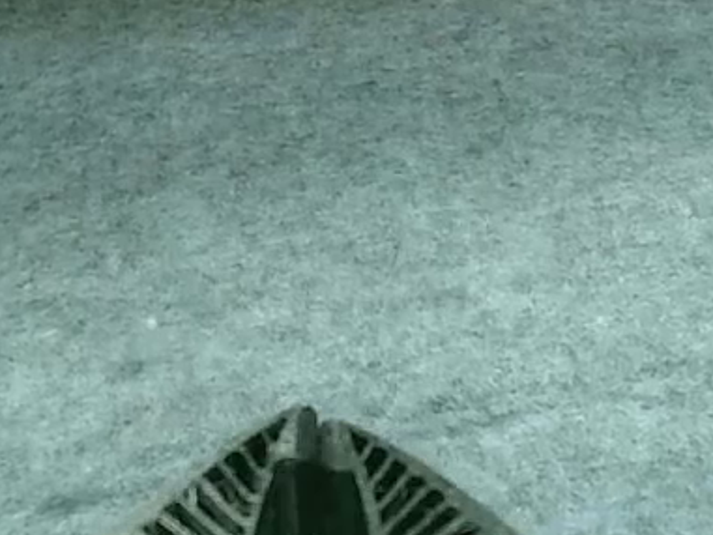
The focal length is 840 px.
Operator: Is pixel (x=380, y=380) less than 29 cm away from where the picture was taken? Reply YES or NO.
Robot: YES
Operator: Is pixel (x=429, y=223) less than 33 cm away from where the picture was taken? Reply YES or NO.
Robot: YES
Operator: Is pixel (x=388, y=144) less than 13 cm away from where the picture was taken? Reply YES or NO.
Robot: NO
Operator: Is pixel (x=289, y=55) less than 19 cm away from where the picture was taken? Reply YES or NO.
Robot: NO
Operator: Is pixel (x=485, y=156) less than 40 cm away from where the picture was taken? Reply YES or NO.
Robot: YES
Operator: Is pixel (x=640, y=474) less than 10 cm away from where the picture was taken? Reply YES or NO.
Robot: NO
